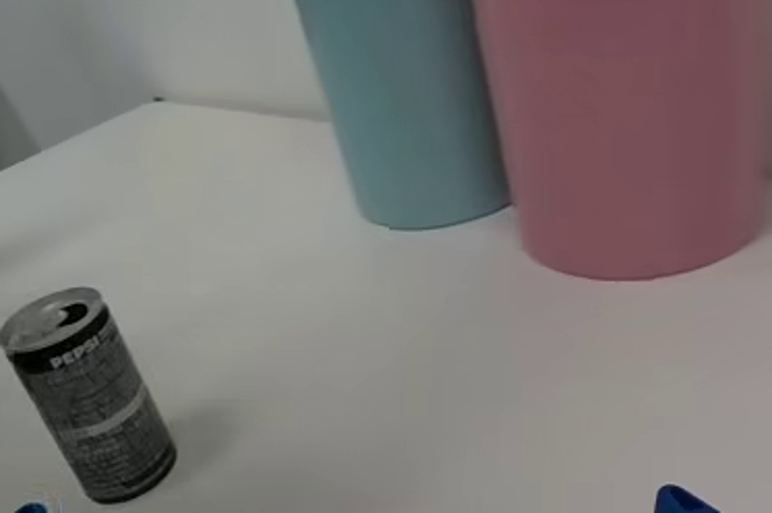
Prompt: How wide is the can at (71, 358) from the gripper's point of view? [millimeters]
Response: 50 millimeters

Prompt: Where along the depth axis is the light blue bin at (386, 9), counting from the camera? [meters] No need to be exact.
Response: 0.52 meters

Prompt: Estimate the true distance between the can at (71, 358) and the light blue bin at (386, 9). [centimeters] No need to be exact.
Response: 30 centimeters

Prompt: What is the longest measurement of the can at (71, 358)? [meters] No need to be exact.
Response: 0.11 meters

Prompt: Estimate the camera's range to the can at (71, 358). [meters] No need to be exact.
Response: 0.37 meters

